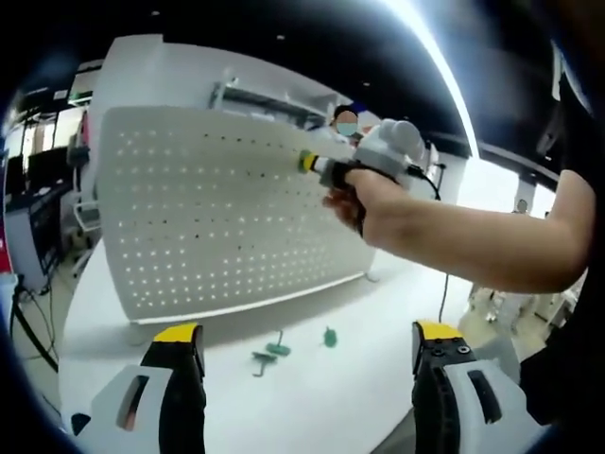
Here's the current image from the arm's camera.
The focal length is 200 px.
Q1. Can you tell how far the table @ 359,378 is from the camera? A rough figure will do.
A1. Roughly 28 cm.

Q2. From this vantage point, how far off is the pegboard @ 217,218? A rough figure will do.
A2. Estimated at 30 cm.

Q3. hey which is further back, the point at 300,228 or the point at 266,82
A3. I'd go with the point at 266,82.

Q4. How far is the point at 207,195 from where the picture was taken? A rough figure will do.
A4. I'd say 27 cm.

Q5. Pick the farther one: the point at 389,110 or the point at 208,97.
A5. The point at 389,110 lies farther out.

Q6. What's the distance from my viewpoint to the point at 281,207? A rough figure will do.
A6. The camera is 36 cm from the point at 281,207.

